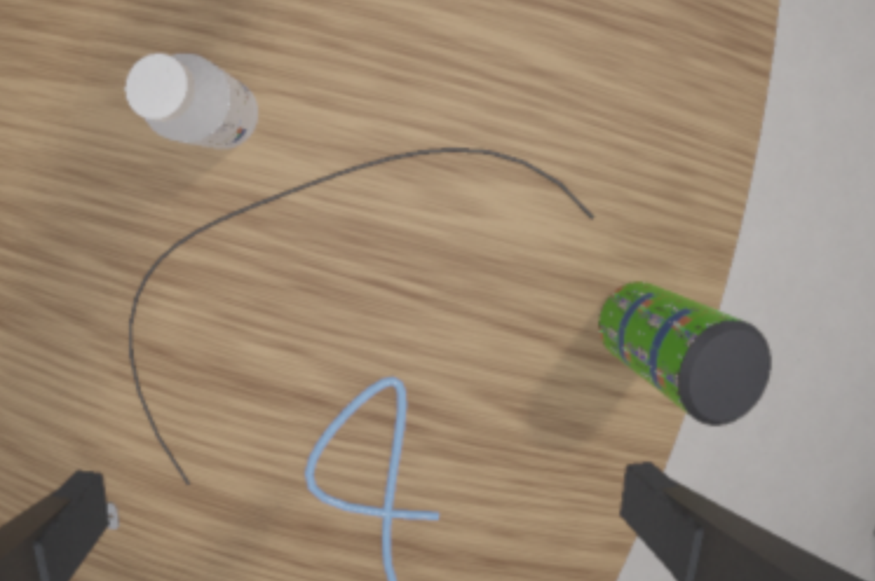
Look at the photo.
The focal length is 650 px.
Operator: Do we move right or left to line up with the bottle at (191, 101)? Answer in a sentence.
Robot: In the photo, the bottle at (191, 101) is found to the left of the gripper.
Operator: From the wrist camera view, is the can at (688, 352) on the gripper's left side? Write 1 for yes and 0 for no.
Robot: 0
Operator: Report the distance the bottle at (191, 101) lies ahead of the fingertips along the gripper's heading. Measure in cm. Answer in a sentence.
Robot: Along the gripper's pointing direction, the bottle at (191, 101) lies ahead of the fingertips by 17.5 cm.
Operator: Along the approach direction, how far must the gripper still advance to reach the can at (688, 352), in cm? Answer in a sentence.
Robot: Only counting the approach direction, the can at (688, 352) is forward of the fingertip plane by 14.2 cm.
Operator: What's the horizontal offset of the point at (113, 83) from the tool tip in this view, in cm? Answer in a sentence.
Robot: The sideways correction needed to align the end effector with the point at (113, 83) is 15.8 cm to the left.
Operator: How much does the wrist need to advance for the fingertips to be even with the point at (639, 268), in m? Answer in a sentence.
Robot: The gripper's remaining advance to be level with the point at (639, 268) is 0.269 m.
